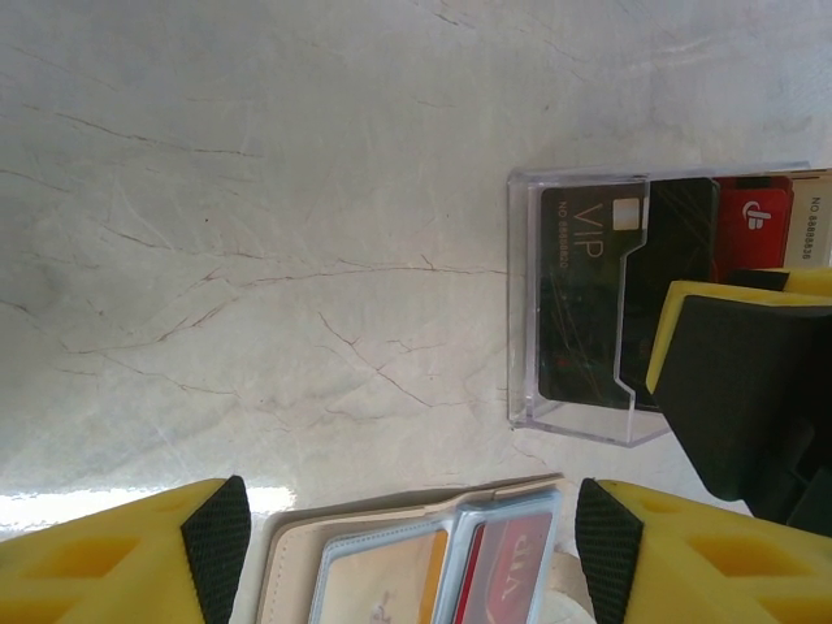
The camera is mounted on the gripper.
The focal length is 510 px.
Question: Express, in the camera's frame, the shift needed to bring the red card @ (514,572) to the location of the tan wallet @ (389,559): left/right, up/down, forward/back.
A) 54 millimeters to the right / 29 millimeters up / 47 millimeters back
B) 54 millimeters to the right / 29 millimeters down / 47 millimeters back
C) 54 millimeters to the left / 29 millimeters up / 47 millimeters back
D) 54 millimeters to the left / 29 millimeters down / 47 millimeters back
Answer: C

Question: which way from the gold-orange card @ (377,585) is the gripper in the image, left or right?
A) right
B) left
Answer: A

